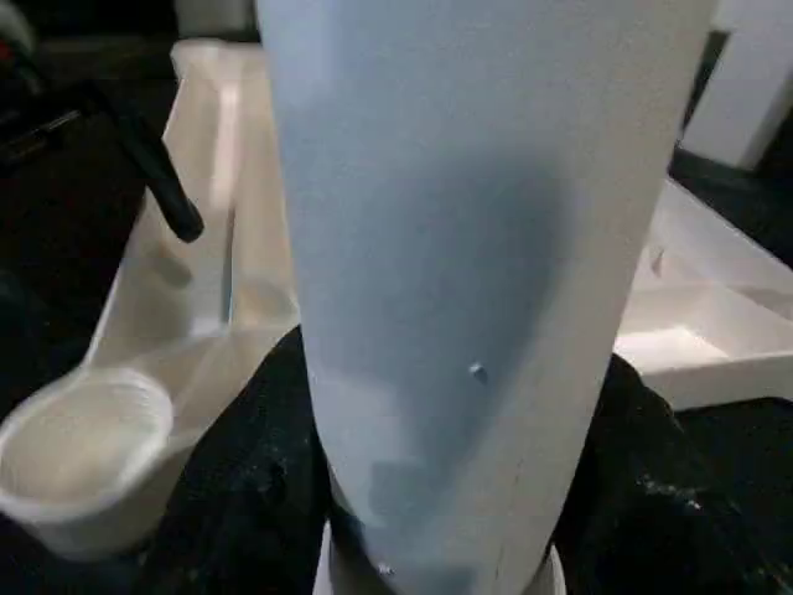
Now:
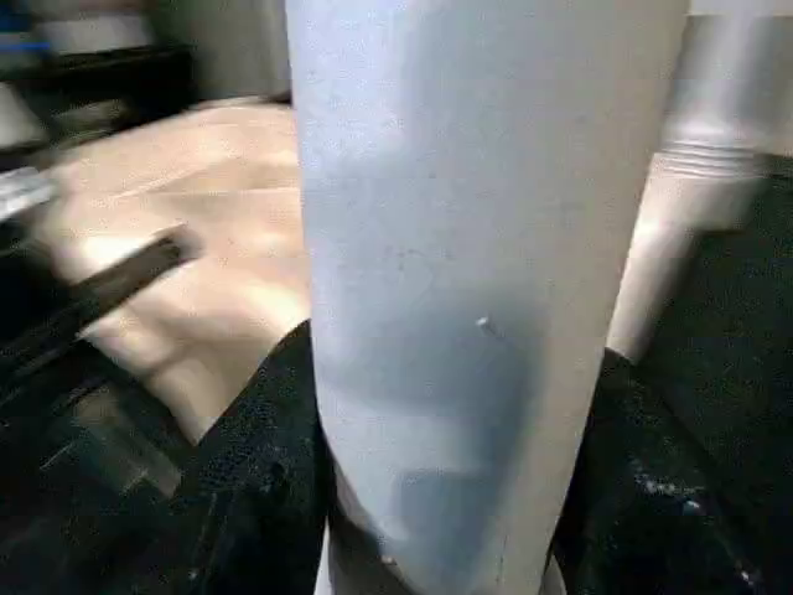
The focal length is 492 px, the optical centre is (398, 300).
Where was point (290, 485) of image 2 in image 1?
on the gripper
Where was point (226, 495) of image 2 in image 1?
on the gripper
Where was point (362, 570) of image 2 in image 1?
on the gripper
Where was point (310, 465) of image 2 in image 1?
on the gripper
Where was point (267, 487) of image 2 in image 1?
on the gripper
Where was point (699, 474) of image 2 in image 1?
on the gripper
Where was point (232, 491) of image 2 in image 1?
on the gripper
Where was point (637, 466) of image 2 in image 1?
on the gripper
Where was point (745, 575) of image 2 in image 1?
on the gripper
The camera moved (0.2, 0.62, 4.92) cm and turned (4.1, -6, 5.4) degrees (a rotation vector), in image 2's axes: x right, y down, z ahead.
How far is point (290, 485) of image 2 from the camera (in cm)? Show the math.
Same point in image 1: it moves with the camera, so can't triangulate
Depth ~ 6.5 cm
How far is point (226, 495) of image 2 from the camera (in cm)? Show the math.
Same point in image 1: it moves with the camera, so can't triangulate
Depth ~ 5.7 cm
